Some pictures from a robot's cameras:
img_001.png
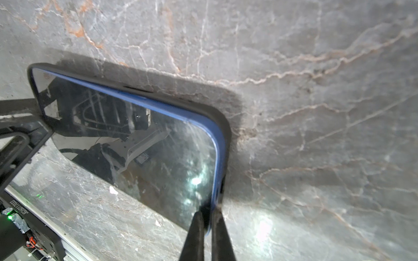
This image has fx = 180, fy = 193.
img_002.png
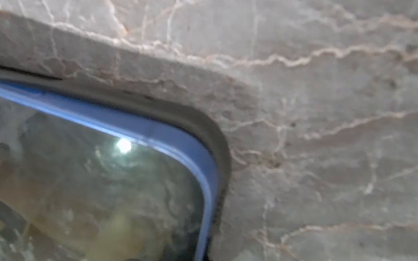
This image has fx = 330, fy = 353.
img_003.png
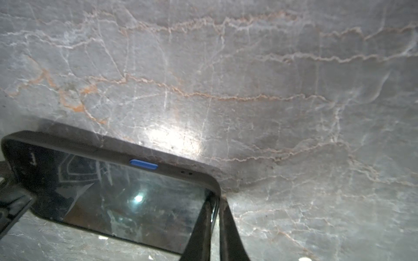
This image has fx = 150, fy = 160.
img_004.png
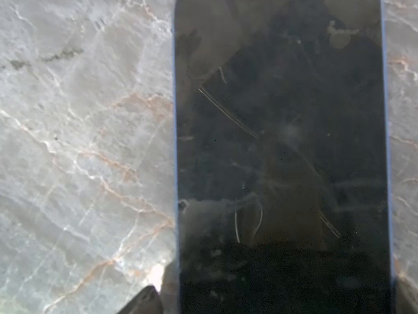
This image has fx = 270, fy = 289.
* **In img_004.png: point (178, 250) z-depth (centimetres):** 10.1
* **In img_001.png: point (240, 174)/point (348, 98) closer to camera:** point (348, 98)
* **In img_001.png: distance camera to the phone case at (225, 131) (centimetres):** 8.3
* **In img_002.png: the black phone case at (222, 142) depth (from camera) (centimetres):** 8.1
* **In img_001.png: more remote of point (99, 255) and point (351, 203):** point (99, 255)
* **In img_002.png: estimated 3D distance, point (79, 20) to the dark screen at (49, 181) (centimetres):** 4.2
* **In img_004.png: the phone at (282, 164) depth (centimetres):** 9.0
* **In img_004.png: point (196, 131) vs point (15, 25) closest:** point (196, 131)
